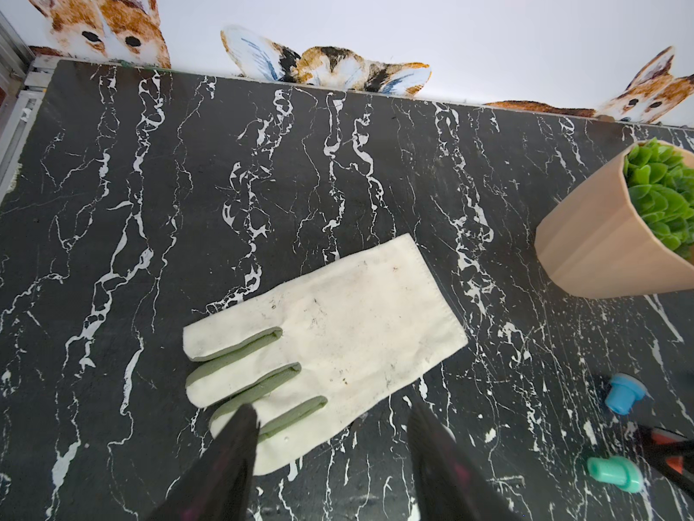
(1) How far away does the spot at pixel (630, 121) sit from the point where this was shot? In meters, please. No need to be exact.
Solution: Approximately 0.55 m.
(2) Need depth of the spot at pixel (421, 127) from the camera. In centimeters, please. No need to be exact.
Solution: Approximately 42 cm.
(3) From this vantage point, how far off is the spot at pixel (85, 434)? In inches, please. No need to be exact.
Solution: Approximately 9 in.
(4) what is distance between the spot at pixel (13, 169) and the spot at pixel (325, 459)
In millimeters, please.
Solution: Approximately 406 mm.
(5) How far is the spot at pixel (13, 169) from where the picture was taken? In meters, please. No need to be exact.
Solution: Approximately 0.28 m.
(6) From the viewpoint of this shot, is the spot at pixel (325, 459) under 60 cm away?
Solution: Yes.
